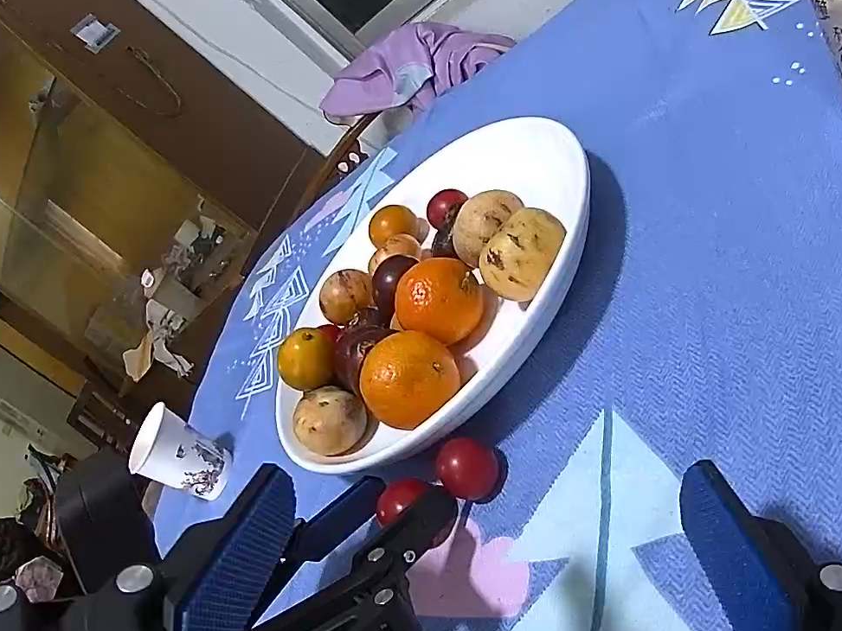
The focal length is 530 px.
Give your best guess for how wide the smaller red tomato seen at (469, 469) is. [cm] Measured across, the smaller red tomato seen at (469, 469) comes to 2.9 cm.
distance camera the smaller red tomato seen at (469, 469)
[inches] Along the camera's viewing axis, the smaller red tomato seen at (469, 469) is 8.7 in out.
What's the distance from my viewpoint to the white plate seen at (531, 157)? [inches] In camera coordinates, the white plate seen at (531, 157) has a depth of 12.8 in.
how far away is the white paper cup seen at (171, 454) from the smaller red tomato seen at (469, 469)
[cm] The real-world distance between the smaller red tomato seen at (469, 469) and the white paper cup seen at (171, 454) is approximately 32.1 cm.
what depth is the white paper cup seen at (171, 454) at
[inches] The white paper cup seen at (171, 454) has a depth from the camera of 15.4 in.
